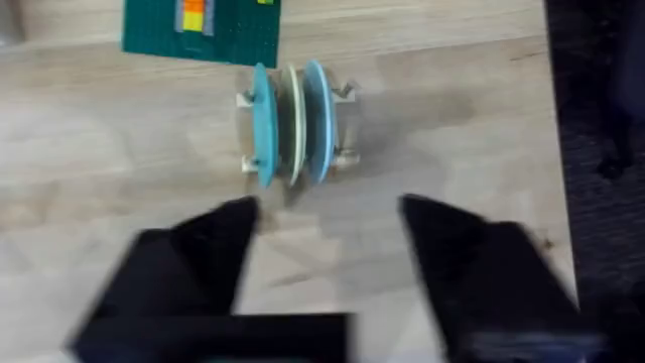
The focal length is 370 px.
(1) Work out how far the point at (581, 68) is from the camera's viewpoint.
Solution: I'd estimate 1.405m.
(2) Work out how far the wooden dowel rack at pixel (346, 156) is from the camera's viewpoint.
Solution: I'd estimate 0.400m.
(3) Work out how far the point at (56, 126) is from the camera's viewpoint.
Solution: I'd estimate 0.382m.
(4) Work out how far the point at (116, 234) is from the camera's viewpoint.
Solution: I'd estimate 0.392m.
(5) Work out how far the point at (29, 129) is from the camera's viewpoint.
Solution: I'd estimate 0.379m.
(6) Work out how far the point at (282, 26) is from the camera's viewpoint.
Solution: I'd estimate 0.403m.
